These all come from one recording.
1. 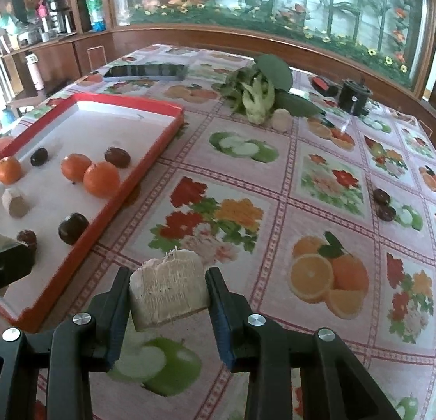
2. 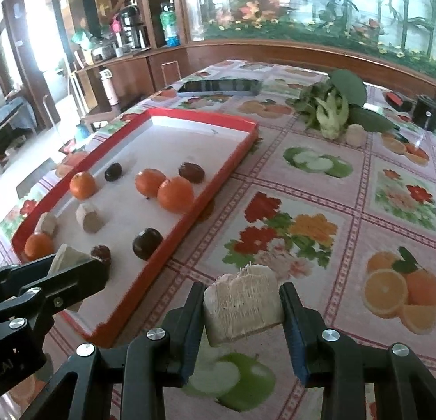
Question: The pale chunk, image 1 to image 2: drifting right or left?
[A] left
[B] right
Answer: B

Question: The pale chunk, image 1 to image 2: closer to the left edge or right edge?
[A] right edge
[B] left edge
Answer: A

